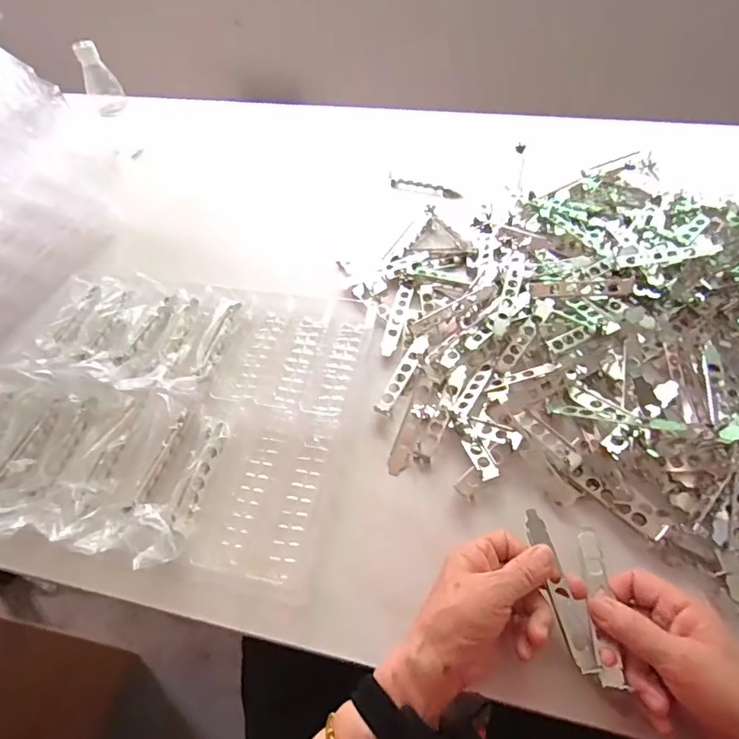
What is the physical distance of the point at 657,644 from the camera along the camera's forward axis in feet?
1.07

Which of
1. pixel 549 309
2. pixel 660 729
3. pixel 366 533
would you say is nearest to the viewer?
pixel 660 729

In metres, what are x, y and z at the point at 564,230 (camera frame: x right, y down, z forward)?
(0.260, -0.186, 0.637)

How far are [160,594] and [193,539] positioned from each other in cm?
5.1

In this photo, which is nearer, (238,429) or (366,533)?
(366,533)

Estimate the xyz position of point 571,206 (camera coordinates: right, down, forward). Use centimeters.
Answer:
(28.5, -23.0, 67.2)

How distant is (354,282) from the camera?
634mm

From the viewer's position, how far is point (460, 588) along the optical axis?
0.35 metres

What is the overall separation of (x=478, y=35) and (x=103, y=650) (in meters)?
1.76

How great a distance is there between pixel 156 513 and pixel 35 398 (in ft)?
0.71

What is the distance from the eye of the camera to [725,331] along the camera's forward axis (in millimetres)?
524

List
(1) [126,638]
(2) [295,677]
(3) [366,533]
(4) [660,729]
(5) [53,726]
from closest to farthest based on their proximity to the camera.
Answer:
(4) [660,729]
(3) [366,533]
(2) [295,677]
(5) [53,726]
(1) [126,638]

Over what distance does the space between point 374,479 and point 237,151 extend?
736mm

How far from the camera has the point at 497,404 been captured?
49.6 centimetres

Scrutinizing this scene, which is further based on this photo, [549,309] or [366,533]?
[549,309]

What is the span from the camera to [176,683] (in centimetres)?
105.8

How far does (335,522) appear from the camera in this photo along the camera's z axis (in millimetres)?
457

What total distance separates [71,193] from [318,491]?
583mm

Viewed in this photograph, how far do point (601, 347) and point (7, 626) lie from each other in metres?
0.92

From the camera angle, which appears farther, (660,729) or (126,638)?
(126,638)

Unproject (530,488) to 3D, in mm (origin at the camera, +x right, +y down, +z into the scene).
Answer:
(156, 115, 462)

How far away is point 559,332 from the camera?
0.55 metres

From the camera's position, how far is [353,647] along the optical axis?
39.3cm
